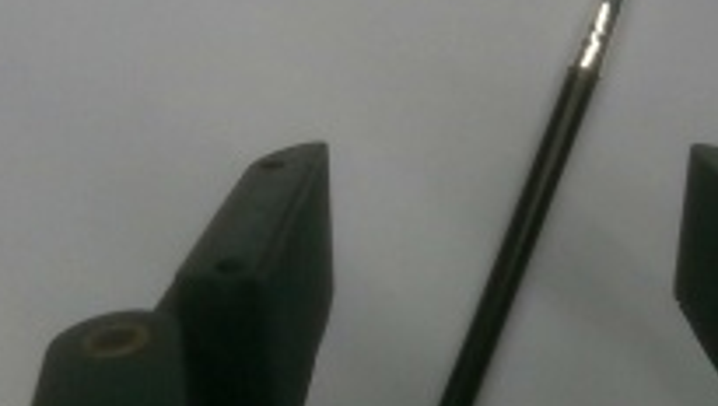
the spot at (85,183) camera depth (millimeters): 162
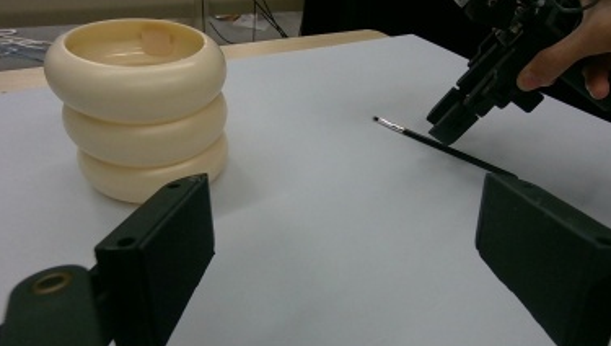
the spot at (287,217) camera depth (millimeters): 257
